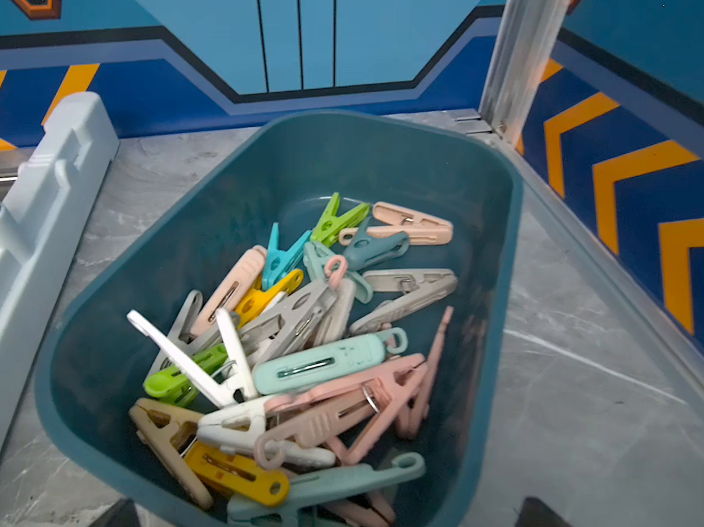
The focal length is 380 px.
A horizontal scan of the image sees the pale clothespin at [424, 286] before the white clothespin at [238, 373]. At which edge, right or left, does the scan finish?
Left.
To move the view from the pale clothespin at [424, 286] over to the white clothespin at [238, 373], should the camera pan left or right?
Left.
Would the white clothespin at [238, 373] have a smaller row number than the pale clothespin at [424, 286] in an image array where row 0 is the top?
No.
